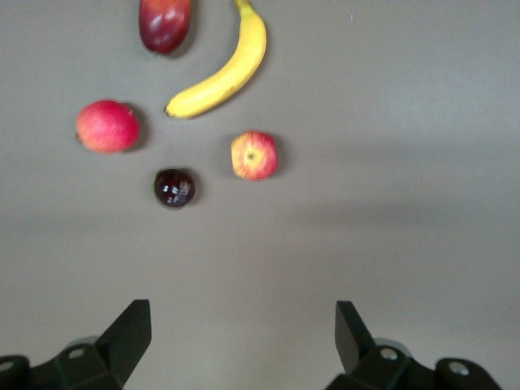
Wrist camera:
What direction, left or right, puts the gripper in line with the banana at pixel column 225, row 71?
Left
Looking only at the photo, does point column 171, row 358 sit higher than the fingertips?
No
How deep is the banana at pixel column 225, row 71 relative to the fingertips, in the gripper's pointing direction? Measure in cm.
28.2 cm
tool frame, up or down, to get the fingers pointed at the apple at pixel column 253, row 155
Up
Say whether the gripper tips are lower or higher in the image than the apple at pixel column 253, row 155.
Lower
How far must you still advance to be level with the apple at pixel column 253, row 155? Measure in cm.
27.0 cm
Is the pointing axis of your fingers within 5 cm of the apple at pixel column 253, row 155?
No
